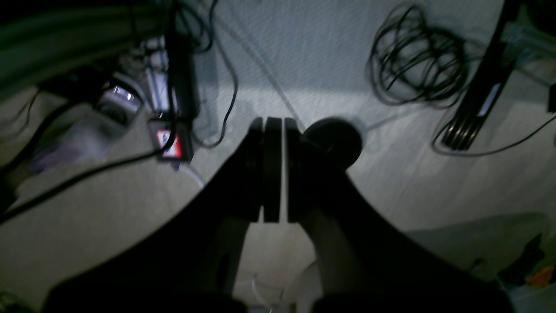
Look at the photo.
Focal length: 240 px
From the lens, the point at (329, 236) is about 70 mm away.
